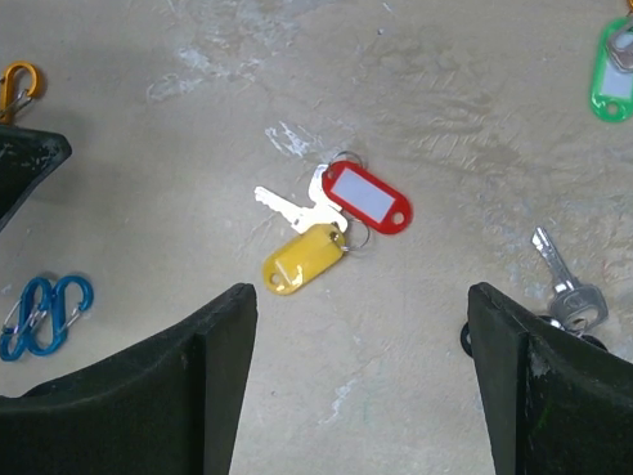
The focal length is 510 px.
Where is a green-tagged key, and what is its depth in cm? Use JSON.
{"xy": [615, 88], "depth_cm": 23.5}
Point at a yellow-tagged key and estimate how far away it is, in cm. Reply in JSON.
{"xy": [318, 249], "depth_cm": 25.4}
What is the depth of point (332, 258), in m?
0.253
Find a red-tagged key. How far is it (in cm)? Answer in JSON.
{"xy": [384, 207], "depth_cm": 25.1}
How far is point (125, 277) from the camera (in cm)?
27.9
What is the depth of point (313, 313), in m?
0.260
